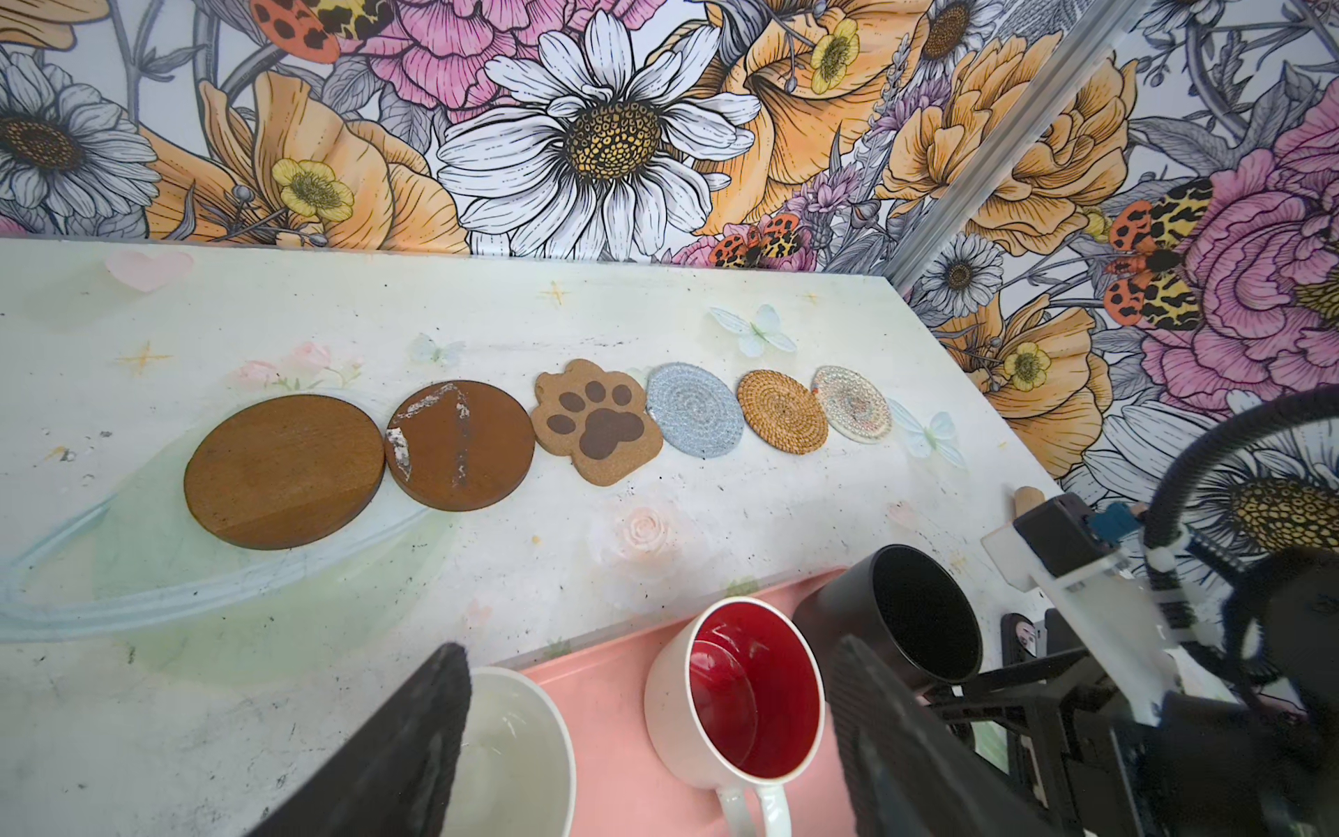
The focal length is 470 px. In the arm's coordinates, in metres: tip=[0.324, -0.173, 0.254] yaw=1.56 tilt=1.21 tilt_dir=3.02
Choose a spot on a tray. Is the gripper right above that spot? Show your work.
Tray: at (630, 794)
Going straight down, the gripper lands at: (542, 774)
Offset right in the picture ≈ 0.063 m
Offset up in the picture ≈ 0.001 m
Picture right, in the arm's axes = (cos(yaw), sin(yaw)) = (cos(1.56), sin(1.56)) = (0.011, 1.000)
Picture up, in the arm's axes = (-sin(yaw), cos(yaw)) = (-1.000, 0.011)
Move = offset right × picture right + offset up × picture up = 0.063 × (0.011, 1.000) + 0.001 × (-1.000, 0.011) = (0.000, 0.063) m
Goal = tip + move = (0.324, -0.173) + (0.000, 0.063) = (0.324, -0.110) m
Distance to move = √(0.000² + 0.063²) = 0.063 m
Lined up (within 0.02 m)? 0.063 ≥ 0.02, so no
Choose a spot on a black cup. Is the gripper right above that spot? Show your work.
Black cup: at (895, 600)
Going straight down, the gripper lands at: (542, 774)
Offset right in the picture ≈ 0.245 m
Offset up in the picture ≈ 0.105 m
Picture right, in the arm's axes = (cos(yaw), sin(yaw)) = (cos(1.56), sin(1.56)) = (0.011, 1.000)
Picture up, in the arm's axes = (-sin(yaw), cos(yaw)) = (-1.000, 0.011)
Move = offset right × picture right + offset up × picture up = 0.245 × (0.011, 1.000) + 0.105 × (-1.000, 0.011) = (-0.102, 0.246) m
Goal = tip + move = (0.324, -0.173) + (-0.102, 0.246) = (0.222, 0.073) m
Distance to move = √((-0.102)² + 0.246²) = 0.266 m
Lined up (within 0.02 m)? 0.266 ≥ 0.02, so no
